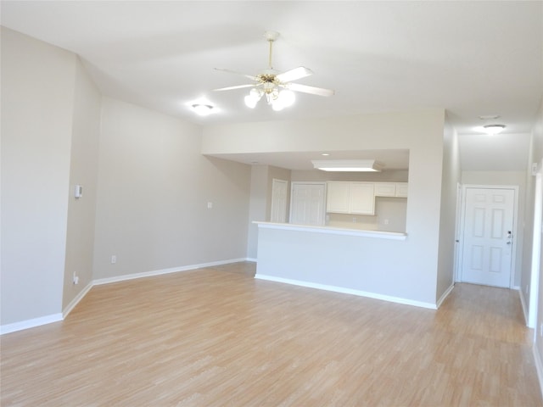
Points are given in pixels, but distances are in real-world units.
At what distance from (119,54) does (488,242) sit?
22.7ft

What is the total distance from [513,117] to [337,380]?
4.46m

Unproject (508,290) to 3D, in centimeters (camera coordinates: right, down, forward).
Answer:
(423, 155, 662)

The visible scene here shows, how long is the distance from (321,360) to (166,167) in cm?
427

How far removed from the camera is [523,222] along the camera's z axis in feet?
21.2

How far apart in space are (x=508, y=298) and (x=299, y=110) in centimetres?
449

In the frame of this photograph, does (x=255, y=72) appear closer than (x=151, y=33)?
No

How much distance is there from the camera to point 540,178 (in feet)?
13.6

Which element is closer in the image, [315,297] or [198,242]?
[315,297]

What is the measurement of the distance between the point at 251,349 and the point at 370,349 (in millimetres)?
1112

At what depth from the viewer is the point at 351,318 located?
4.40 meters

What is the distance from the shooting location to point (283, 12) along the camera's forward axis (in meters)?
2.69

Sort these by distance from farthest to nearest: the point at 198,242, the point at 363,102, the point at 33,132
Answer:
the point at 198,242 > the point at 363,102 > the point at 33,132

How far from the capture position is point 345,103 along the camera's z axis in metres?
4.91

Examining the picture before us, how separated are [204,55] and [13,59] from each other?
1.69 metres

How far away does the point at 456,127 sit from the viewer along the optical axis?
5.89 m

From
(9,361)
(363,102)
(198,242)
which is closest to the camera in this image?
(9,361)

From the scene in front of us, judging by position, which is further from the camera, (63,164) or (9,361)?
(63,164)

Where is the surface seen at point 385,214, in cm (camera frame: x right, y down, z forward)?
(246, 23, 799)

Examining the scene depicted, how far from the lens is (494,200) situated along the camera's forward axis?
23.1 feet

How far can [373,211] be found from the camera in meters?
7.82

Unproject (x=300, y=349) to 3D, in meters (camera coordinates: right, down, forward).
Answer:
(0.27, 1.34, 3.39)

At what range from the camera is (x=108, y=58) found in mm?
3791
